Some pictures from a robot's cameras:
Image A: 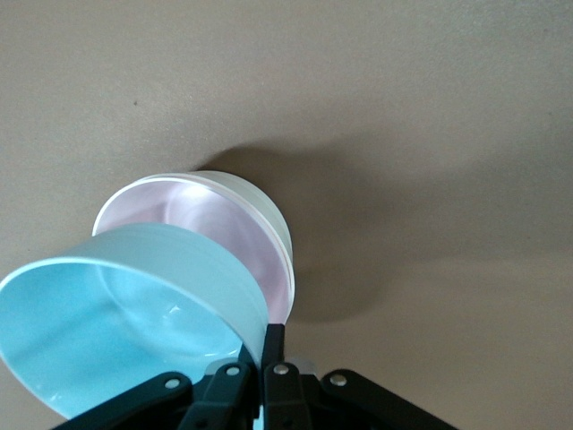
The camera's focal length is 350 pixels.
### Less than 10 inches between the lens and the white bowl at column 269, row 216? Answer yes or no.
yes

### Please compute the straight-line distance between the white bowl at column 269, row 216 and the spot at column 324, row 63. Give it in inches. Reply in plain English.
Going straight from the white bowl at column 269, row 216 to the spot at column 324, row 63 covers 3 inches.

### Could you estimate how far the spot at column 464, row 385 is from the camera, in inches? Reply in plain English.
The spot at column 464, row 385 is at a depth of 9 inches.

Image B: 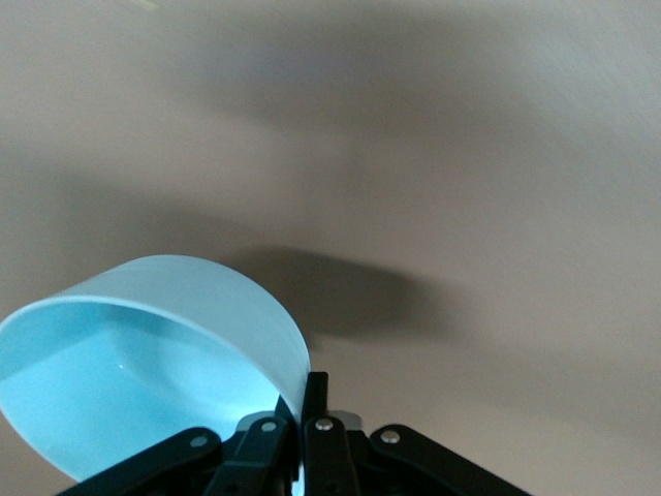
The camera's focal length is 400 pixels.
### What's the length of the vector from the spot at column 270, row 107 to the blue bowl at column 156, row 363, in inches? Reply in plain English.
Between the spot at column 270, row 107 and the blue bowl at column 156, row 363, the distance is 5 inches.

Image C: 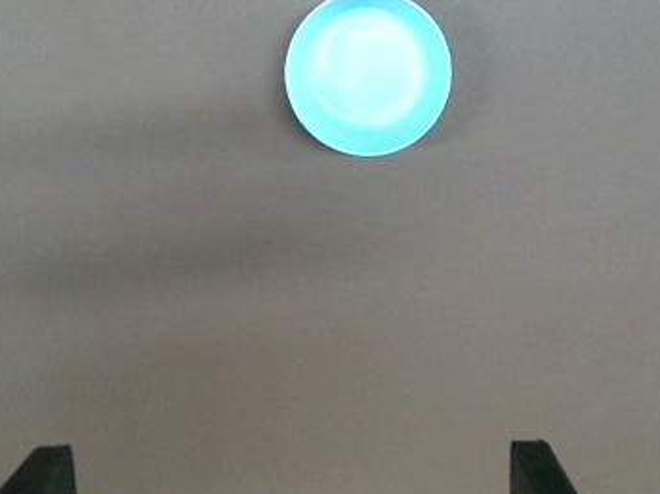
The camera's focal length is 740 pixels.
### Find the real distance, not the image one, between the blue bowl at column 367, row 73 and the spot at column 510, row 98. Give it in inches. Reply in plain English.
The segment joining the blue bowl at column 367, row 73 and the spot at column 510, row 98 has a length of 4 inches.

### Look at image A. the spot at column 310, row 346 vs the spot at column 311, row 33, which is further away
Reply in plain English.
Of the spot at column 310, row 346 and the spot at column 311, row 33, the one farther from the camera is the spot at column 310, row 346.

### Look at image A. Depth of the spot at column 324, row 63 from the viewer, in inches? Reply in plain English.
Looking through the camera, the spot at column 324, row 63 is about 7 inches away.

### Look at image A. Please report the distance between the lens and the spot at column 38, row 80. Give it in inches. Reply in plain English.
Along the camera's viewing axis, the spot at column 38, row 80 is 9 inches out.

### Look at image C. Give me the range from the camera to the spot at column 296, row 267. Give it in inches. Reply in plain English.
The estimated depth of the spot at column 296, row 267 from the camera is 24 inches.

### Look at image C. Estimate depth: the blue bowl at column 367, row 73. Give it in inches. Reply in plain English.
The estimated depth of the blue bowl at column 367, row 73 from the camera is 22 inches.

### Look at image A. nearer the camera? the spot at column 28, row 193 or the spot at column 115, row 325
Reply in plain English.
Of the spot at column 28, row 193 and the spot at column 115, row 325, the camera is closer to the spot at column 115, row 325.

